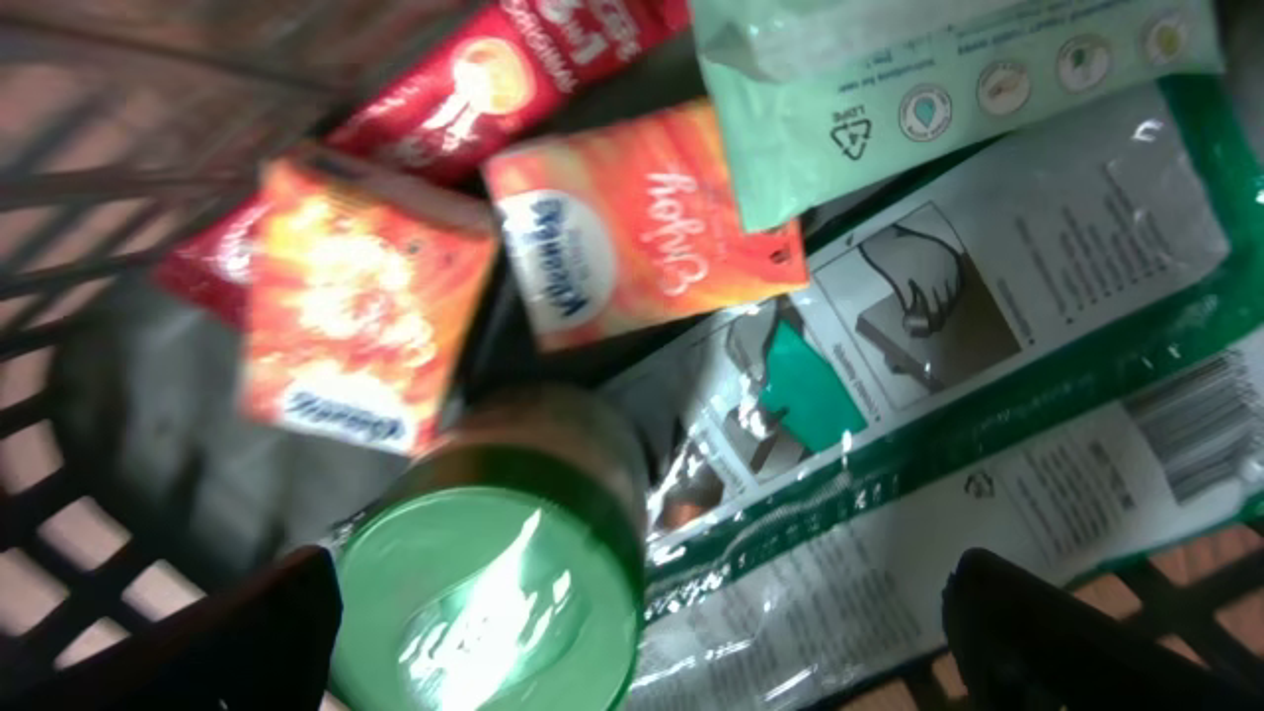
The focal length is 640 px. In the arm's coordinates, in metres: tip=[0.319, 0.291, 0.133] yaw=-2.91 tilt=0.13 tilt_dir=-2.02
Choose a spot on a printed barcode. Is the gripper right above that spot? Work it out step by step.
Printed barcode: at (1195, 413)
Spot straight below the gripper: (606, 349)
Offset right in the picture ≈ 0.161 m
Offset up in the picture ≈ -0.009 m
Picture right, in the arm's axes = (cos(yaw), sin(yaw)) = (cos(-2.91), sin(-2.91)) = (-0.973, -0.230)
Picture up, in the arm's axes = (-sin(yaw), cos(yaw)) = (0.230, -0.973)
Move = offset right * picture right + offset up * picture up = 0.161 * (-0.973, -0.230) + (-0.009) * (0.230, -0.973) = (-0.159, -0.028) m
Target = tip + move = (0.319, 0.291) + (-0.159, -0.028) = (0.160, 0.263) m
Length of the move = sqrt((-0.159)^2 + (-0.028)^2) = 0.161 m
Lined up (within 0.02 m)? 0.161 >= 0.02, so no
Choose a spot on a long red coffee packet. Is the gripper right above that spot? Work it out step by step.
Long red coffee packet: at (538, 48)
Spot straight below the gripper: (606, 349)
Offset right in the picture ≈ -0.016 m
Offset up in the picture ≈ 0.081 m
Picture right, in the arm's axes = (cos(yaw), sin(yaw)) = (cos(-2.91), sin(-2.91)) = (-0.973, -0.230)
Picture up, in the arm's axes = (-sin(yaw), cos(yaw)) = (0.230, -0.973)
Move = offset right * picture right + offset up * picture up = -0.016 * (-0.973, -0.230) + 0.081 * (0.230, -0.973) = (0.034, -0.075) m
Target = tip + move = (0.319, 0.291) + (0.034, -0.075) = (0.353, 0.216) m
Length of the move = sqrt(0.034^2 + (-0.075)^2) = 0.082 m
Lined up (within 0.02 m)? 0.082 >= 0.02, so no
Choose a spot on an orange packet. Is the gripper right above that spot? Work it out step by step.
Orange packet: at (634, 253)
Spot straight below the gripper: (606, 349)
Offset right in the picture ≈ 0.007 m
Offset up in the picture ≈ 0.033 m
Picture right, in the arm's axes = (cos(yaw), sin(yaw)) = (cos(-2.91), sin(-2.91)) = (-0.973, -0.230)
Picture up, in the arm's axes = (-sin(yaw), cos(yaw)) = (0.230, -0.973)
Move = offset right * picture right + offset up * picture up = 0.007 * (-0.973, -0.230) + 0.033 * (0.230, -0.973) = (0.001, -0.034) m
Target = tip + move = (0.319, 0.291) + (0.001, -0.034) = (0.320, 0.257) m
Length of the move = sqrt(0.001^2 + (-0.034)^2) = 0.034 m
Lined up (within 0.02 m)? 0.034 >= 0.02, so no
